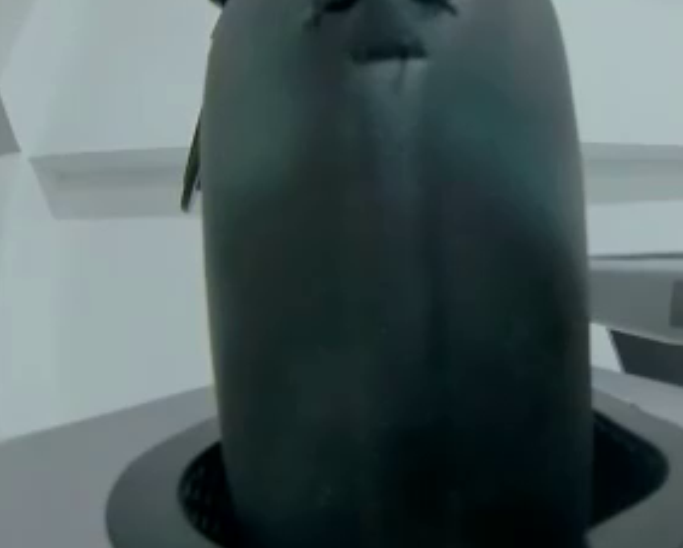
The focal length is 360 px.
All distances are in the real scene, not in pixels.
Report the point-to-point distance between pixel (609, 237) and pixel (614, 150).

29.8 centimetres

Depth of pixel (614, 150) from the viewer?

92.2 centimetres

How far from pixel (182, 353) is pixel (126, 334)?

19.0 centimetres

What's the range from the camera to pixel (609, 237)?

96.8 centimetres

Can you measure pixel (621, 97) to pixel (604, 172)?

28.1 centimetres

depth from camera for pixel (604, 172)

99.3 centimetres

